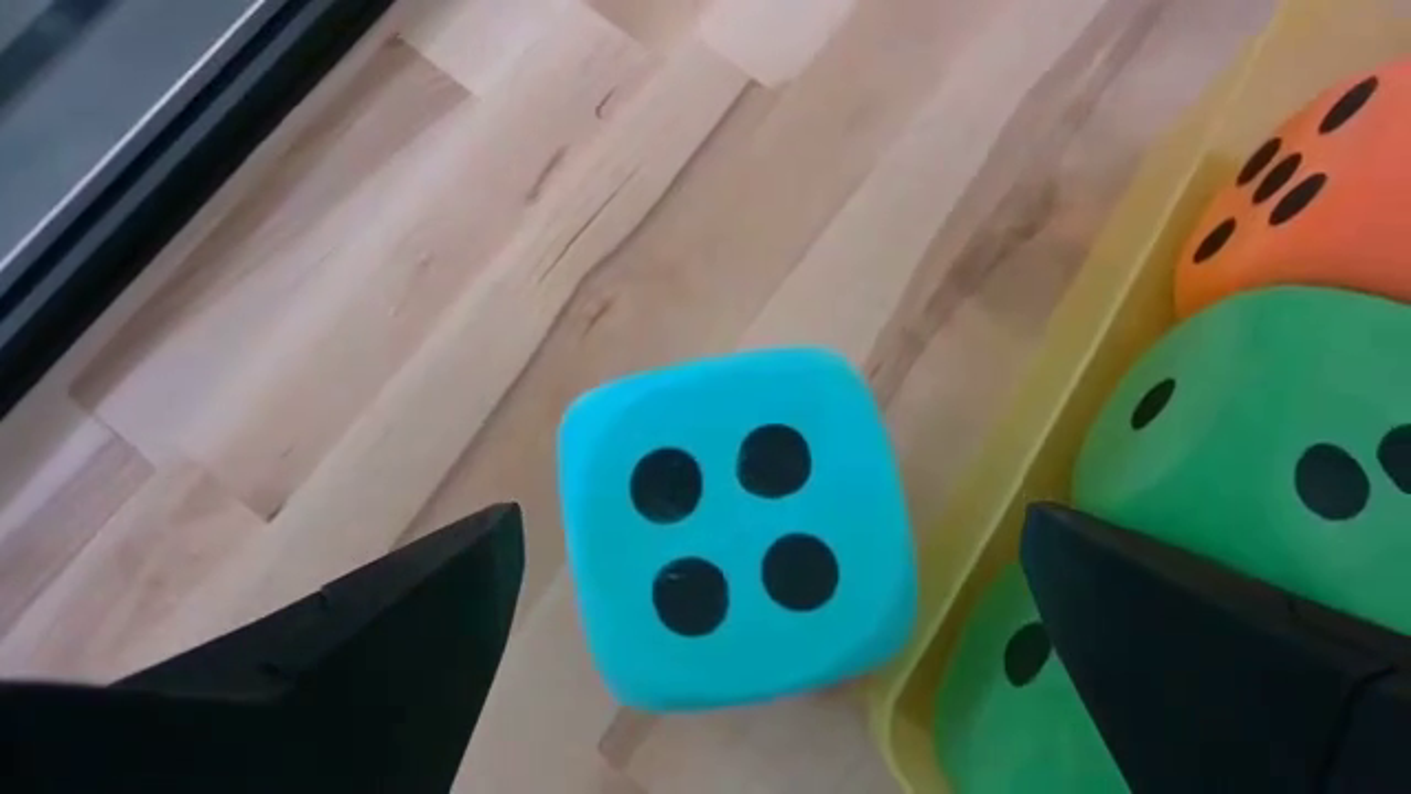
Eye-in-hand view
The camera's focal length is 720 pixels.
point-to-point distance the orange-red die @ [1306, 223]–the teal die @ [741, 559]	181mm.
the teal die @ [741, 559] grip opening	78mm.
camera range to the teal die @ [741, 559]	162mm.
